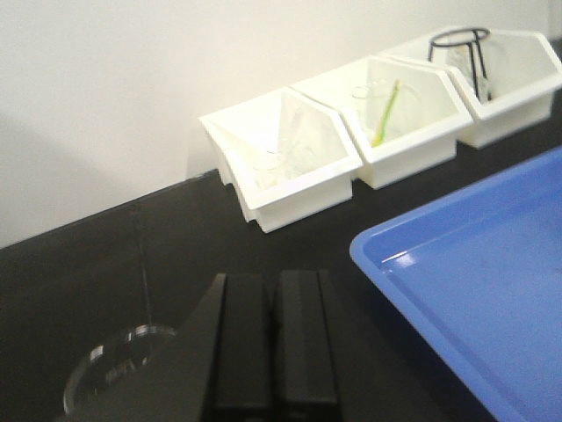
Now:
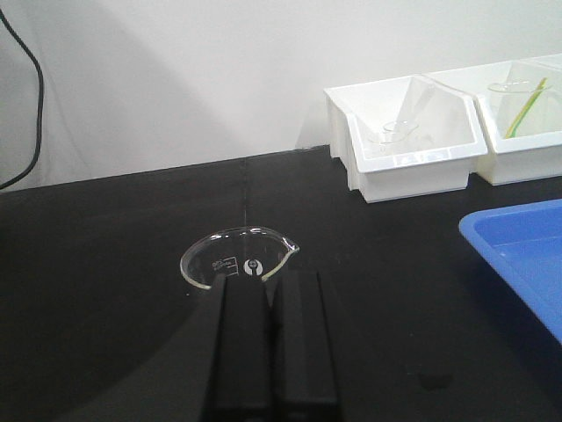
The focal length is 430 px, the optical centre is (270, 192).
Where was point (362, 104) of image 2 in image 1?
[241, 125]
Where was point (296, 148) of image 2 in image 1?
[187, 177]
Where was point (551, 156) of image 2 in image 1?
[418, 153]
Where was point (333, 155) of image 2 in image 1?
[224, 181]
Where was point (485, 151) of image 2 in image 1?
[359, 163]
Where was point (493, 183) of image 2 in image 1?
[375, 187]
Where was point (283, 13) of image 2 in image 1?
[139, 47]
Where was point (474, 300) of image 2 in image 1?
[375, 326]
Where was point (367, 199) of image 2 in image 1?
[264, 229]
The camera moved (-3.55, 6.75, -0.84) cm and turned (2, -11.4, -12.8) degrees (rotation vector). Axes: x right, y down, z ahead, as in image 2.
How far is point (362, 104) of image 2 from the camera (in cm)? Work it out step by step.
Match in image 1: (241, 125)
Lens distortion: small
Corrected for the turn = (241, 125) rotated by (-2, 11.4, 12.8) degrees = (340, 144)
Parallax in y = 144 - 104 = 40 px
Pixels from centre = 144 - 192 = -48 px
Depth = (focal length × move down - pixels from centre × move ahead) / parallax = (430 × 6.75 - (-48) × (-0.84)) / 40 = (2902.5 - 40.32) / 40 = 2862.18 / 40 = 71.6 cm
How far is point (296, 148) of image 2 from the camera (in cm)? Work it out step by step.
Match in image 1: (187, 177)
Lens distortion: small
Corrected for the turn = (187, 177) rotated by (-2, 11.4, 12.8) degrees = (277, 184)
Parallax in y = 184 - 148 = 36 px
Pixels from centre = 184 - 192 = -8 px
Depth = (focal length × move down - pixels from centre × move ahead) / parallax = (430 × 6.75 - (-8) × (-0.84)) / 36 = (2902.5 - 6.72) / 36 = 2895.78 / 36 = 80.4 cm
